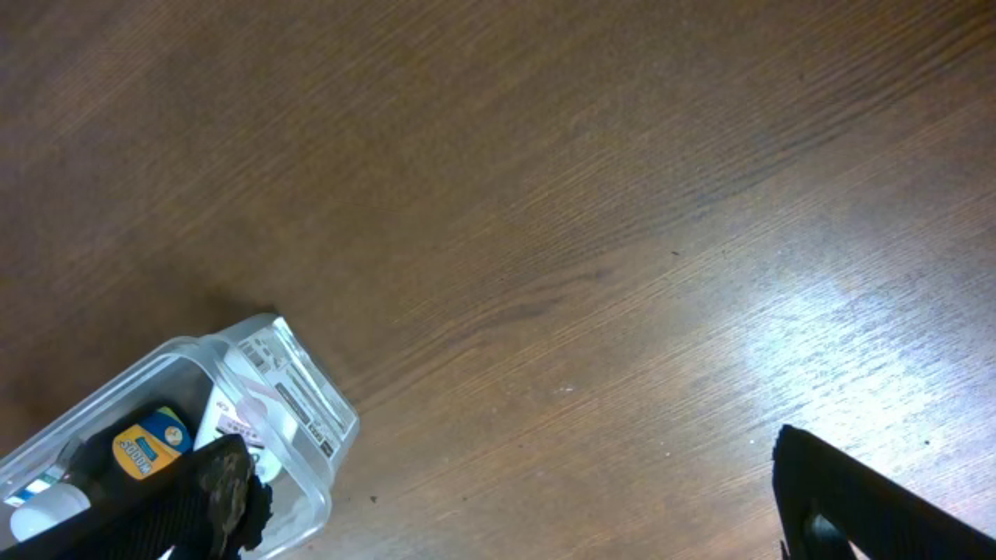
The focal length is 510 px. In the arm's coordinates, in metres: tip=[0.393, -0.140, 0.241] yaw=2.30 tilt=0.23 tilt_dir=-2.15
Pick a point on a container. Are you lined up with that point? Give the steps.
Container: at (251, 360)
Spot straight below the gripper: (518, 254)
Error right in the picture ≈ -0.157 m
Error up in the picture ≈ -0.057 m
Picture right, in the arm's axes = (cos(yaw), sin(yaw)) = (cos(2.30), sin(2.30)) = (-0.666, 0.746)
Picture up, in the arm's axes = (-sin(yaw), cos(yaw)) = (-0.746, -0.666)
Move = error right × picture right + error up × picture up = -0.157 × (-0.666, 0.746) + (-0.057) × (-0.746, -0.666) = (0.147, -0.079) m
New position = tip + move = (0.393, -0.140) + (0.147, -0.079) = (0.540, -0.219) m
Length of the move = √(0.147² + (-0.079)²) = 0.167 m
Lined up (within 0.02 m)? 0.167 ≥ 0.02, so no
